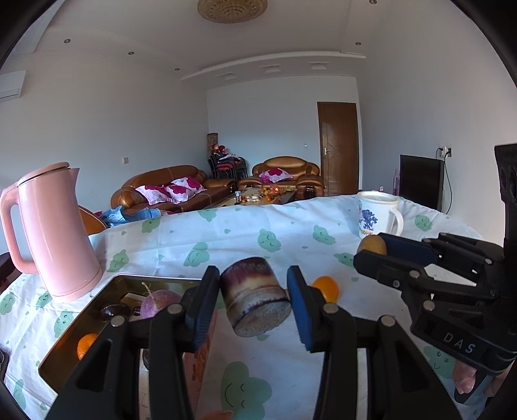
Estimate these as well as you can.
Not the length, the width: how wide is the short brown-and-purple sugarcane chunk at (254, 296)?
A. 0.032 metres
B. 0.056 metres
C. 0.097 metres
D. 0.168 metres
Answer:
A
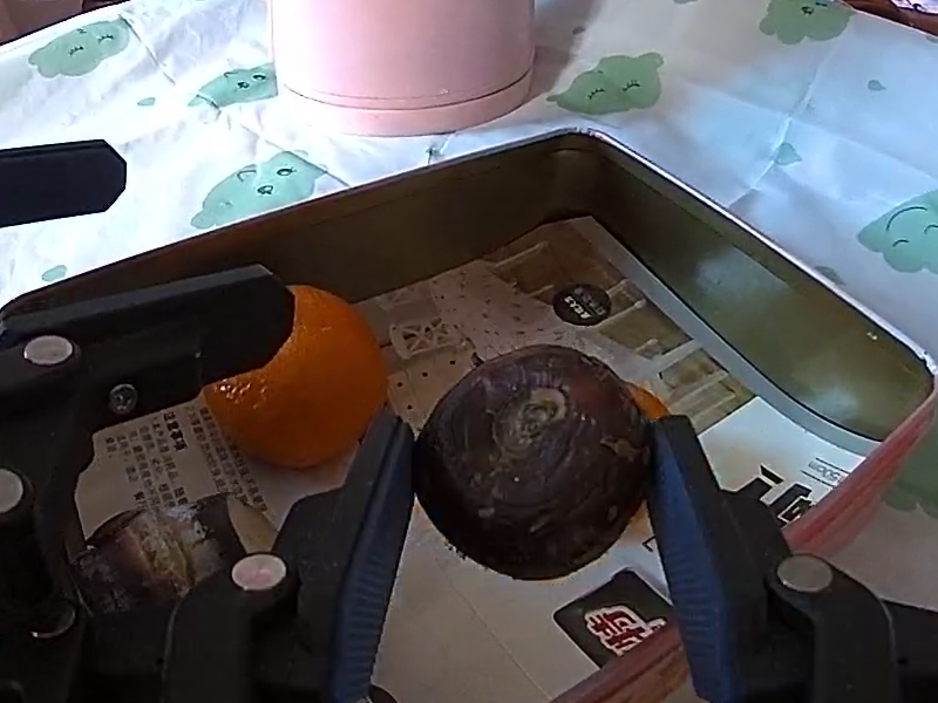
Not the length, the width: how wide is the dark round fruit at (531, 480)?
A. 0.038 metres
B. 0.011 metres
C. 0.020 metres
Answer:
A
